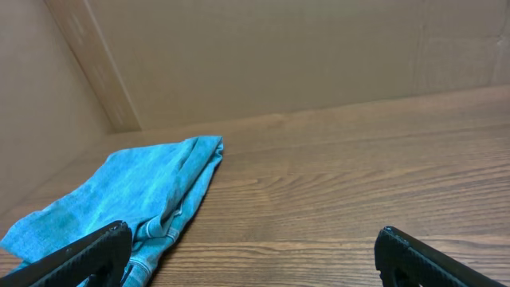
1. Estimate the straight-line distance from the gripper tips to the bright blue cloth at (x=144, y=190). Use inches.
Approximately 12.8 inches.
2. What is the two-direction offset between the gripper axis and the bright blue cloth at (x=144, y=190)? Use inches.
Left by 6.4 inches / down by 6.1 inches.
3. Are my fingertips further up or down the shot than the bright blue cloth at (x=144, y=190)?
Down.
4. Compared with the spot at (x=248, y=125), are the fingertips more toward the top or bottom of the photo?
Bottom.
